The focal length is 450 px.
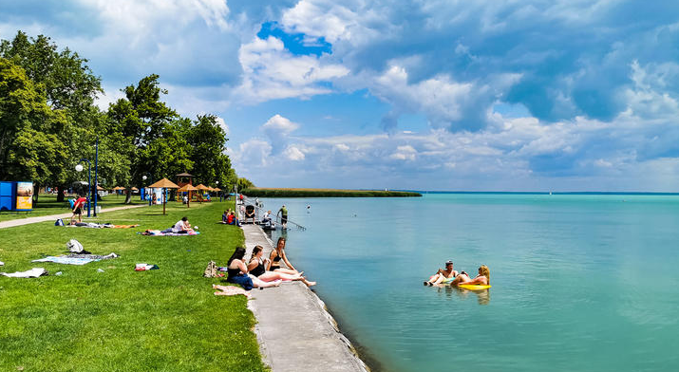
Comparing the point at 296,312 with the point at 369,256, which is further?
the point at 369,256

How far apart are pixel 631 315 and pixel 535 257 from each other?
1279 cm

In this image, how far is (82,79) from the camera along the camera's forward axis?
157ft

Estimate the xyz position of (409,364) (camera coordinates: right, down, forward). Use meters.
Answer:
(1.47, 3.74, 9.40)

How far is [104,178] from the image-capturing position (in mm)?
46870

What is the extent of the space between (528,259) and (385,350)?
62.6ft

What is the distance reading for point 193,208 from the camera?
54.9 meters

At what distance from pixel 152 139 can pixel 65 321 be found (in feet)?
184

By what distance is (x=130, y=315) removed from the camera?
8.17 m

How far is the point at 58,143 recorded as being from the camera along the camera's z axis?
1512 inches

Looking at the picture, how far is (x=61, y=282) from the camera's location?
10.5m

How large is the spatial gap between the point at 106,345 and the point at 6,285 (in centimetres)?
502

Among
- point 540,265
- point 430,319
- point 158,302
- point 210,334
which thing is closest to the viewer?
point 210,334

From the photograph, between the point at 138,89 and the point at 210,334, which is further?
the point at 138,89

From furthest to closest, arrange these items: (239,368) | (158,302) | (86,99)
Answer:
1. (86,99)
2. (158,302)
3. (239,368)

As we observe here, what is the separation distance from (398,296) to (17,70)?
125ft

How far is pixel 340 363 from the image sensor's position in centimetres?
646

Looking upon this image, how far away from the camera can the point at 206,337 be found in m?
7.29

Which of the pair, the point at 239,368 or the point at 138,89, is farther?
the point at 138,89

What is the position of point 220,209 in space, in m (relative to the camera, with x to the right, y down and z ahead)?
(-14.80, 2.91, 56.13)

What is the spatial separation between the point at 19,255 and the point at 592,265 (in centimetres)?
2681

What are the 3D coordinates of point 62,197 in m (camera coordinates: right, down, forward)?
(-37.54, 1.61, 60.97)

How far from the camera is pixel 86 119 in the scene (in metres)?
47.4
